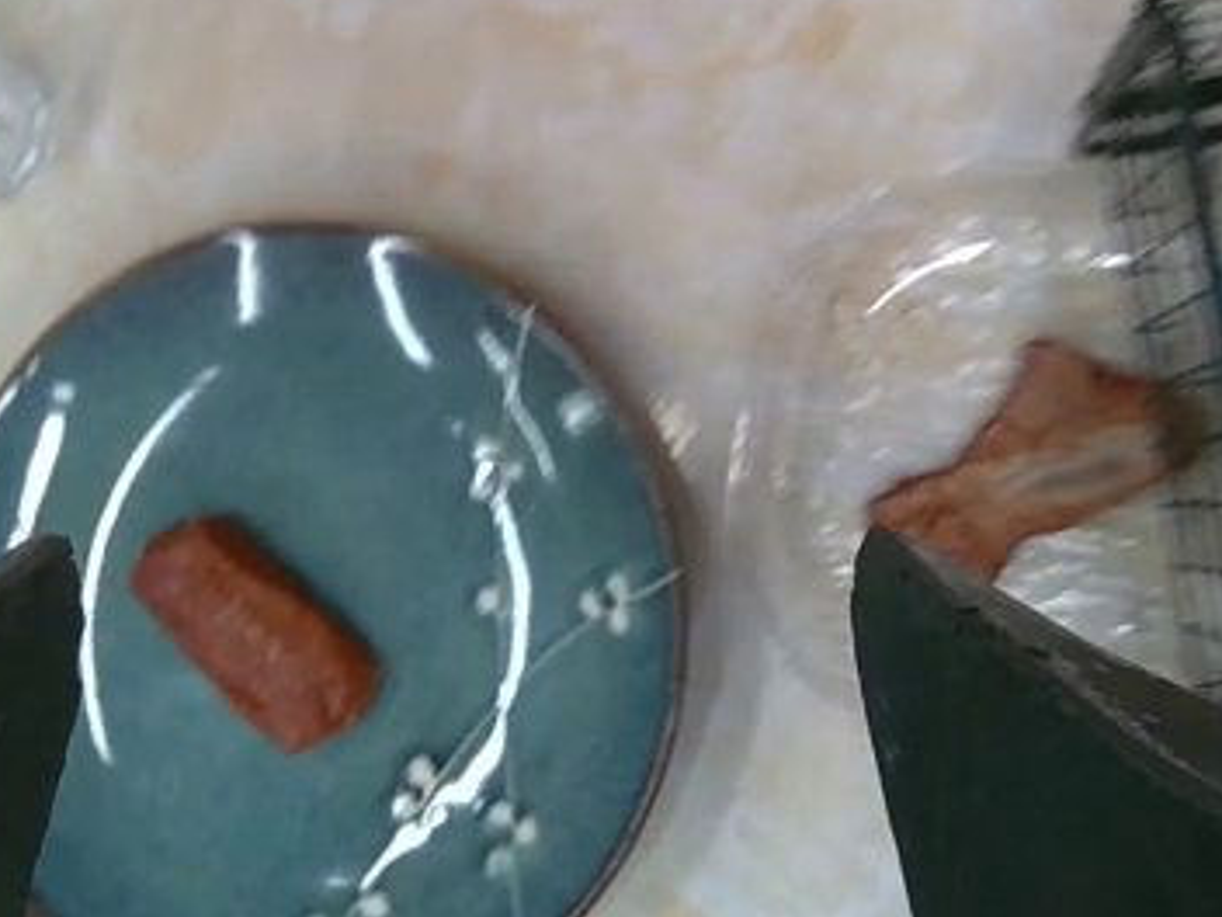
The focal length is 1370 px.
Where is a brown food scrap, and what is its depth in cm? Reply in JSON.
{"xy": [241, 616], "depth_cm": 35.8}
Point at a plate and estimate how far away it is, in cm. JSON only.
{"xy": [341, 390], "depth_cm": 37.3}
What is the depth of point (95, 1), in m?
0.417
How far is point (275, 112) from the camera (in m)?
0.399
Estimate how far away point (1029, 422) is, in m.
0.330
